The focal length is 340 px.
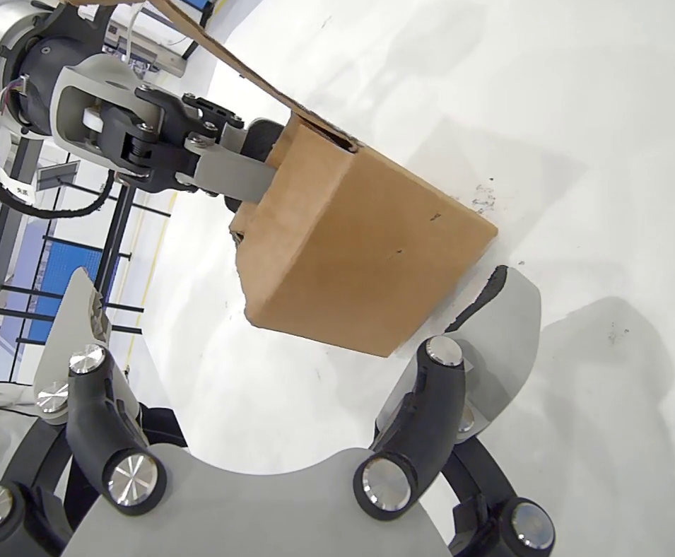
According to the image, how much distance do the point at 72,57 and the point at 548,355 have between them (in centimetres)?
25.7

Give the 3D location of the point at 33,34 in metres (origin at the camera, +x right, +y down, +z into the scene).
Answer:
(-0.158, -0.128, 0.140)

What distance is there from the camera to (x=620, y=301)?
0.427ft

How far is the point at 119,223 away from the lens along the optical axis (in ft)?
4.324

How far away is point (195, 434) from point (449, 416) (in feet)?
1.156

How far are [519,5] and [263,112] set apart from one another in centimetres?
29.1

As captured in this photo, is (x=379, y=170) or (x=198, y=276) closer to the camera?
(x=379, y=170)

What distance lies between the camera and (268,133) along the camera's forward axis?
0.207 meters

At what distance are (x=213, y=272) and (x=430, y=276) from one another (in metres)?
0.318

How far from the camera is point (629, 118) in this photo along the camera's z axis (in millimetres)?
135

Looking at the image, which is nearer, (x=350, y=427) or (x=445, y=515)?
(x=445, y=515)

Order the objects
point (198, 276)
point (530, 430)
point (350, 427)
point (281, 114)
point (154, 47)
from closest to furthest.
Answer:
point (530, 430) < point (350, 427) < point (281, 114) < point (198, 276) < point (154, 47)

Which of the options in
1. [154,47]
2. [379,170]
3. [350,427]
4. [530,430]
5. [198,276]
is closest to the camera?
[379,170]

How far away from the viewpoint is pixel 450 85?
7.78 inches

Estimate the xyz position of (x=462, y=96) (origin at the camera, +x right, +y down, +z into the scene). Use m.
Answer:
(0.066, -0.098, 0.191)

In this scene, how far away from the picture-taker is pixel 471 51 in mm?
191

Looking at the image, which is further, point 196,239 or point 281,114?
point 196,239

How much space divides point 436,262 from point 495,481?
0.283ft

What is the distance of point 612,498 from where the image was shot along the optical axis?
4.79 inches

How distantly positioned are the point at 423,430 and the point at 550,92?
0.528 ft

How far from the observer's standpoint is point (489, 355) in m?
0.089

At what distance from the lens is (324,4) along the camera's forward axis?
12.86 inches

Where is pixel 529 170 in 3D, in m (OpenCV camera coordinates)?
(0.082, -0.046, 0.160)
